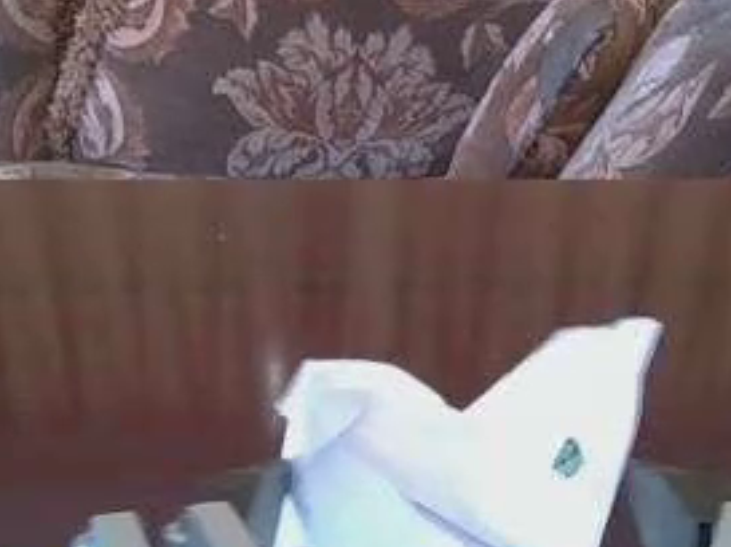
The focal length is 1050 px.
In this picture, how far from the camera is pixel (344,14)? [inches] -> I'd say 48.2 inches.
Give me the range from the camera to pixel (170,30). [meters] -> Roughly 1.217 meters from the viewpoint.
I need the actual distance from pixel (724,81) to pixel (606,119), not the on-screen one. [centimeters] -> roughly 15.5 centimeters
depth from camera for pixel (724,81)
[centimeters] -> 76.0 centimeters.
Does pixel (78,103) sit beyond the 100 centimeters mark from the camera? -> yes
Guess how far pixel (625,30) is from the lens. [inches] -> About 36.8 inches from the camera.
